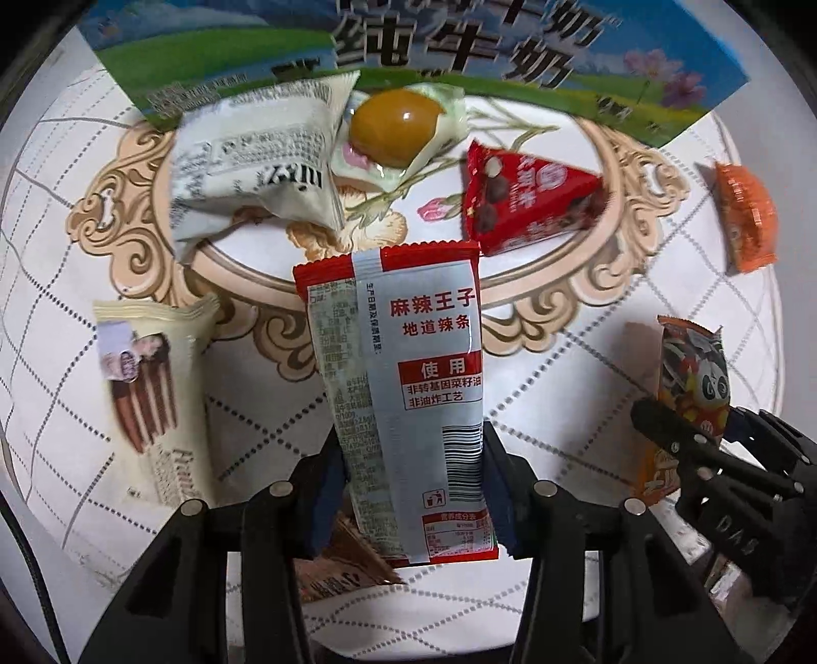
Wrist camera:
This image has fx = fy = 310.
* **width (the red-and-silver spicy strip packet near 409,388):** 4.6 centimeters.
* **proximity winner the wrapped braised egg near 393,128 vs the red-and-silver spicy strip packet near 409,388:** The red-and-silver spicy strip packet.
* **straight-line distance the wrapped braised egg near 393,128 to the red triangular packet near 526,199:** 6.8 centimeters.
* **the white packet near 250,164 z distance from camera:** 10.3 centimeters.
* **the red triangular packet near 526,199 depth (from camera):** 12.3 centimeters.
